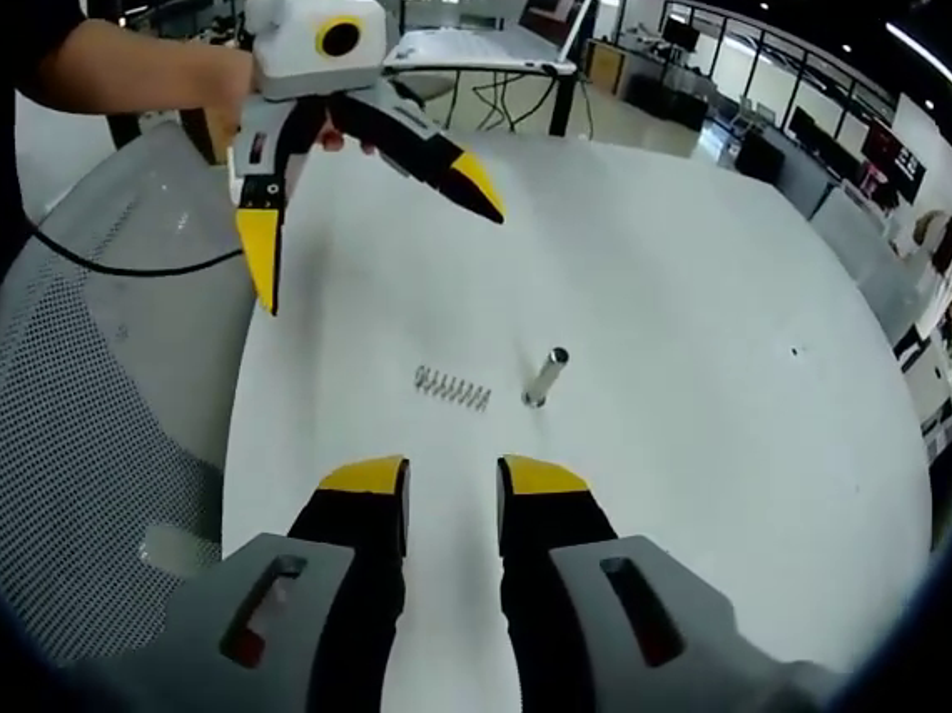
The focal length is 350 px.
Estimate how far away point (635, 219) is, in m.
0.404
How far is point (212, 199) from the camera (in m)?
0.264
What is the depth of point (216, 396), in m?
0.228
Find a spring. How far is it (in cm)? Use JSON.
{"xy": [450, 388], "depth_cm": 23.9}
